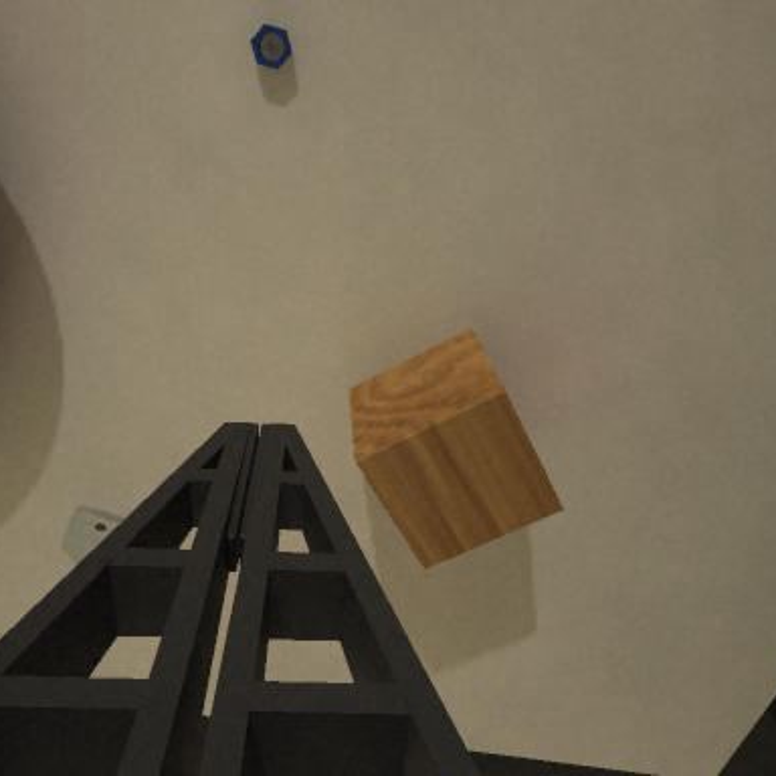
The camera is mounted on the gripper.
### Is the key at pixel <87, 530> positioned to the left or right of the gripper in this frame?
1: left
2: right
1

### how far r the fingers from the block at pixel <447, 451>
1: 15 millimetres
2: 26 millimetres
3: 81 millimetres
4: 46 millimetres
3

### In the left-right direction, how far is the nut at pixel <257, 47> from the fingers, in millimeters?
Left by 6 millimetres

